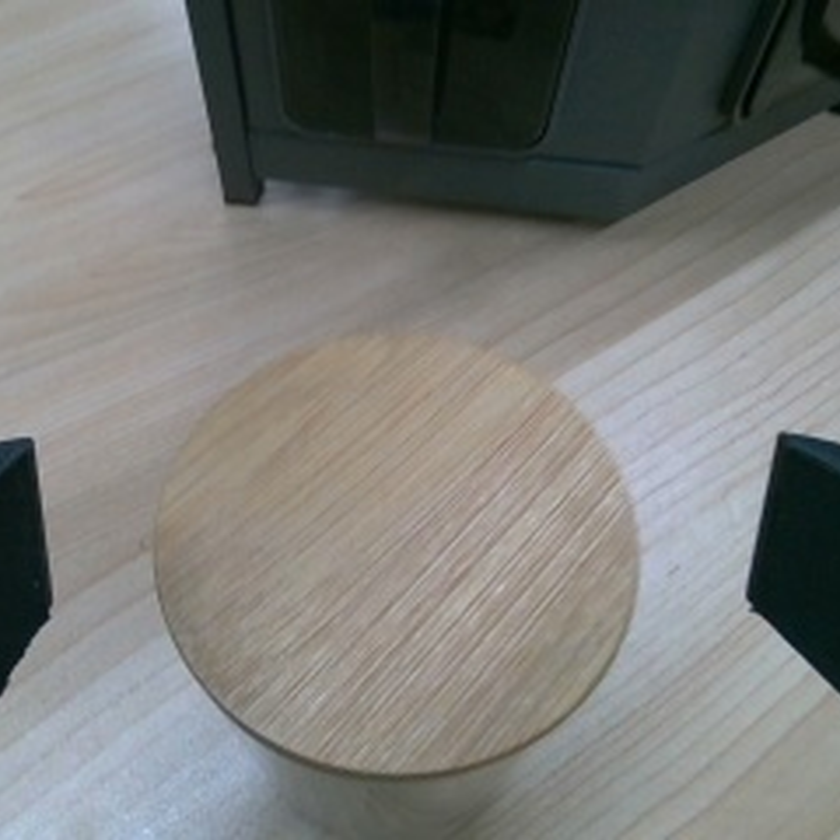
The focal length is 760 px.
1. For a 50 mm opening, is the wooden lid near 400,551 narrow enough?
nope
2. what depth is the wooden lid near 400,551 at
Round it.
10 cm
